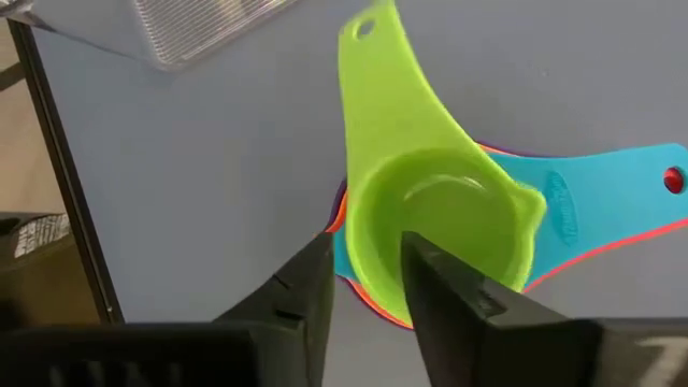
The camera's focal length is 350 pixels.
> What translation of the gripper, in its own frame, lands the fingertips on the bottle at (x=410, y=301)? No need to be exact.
I don't see a bottle.
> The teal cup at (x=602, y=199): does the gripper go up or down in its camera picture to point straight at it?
up
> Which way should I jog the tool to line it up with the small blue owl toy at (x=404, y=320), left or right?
I'd need a view that shows the small blue owl toy, and this one doesn't.
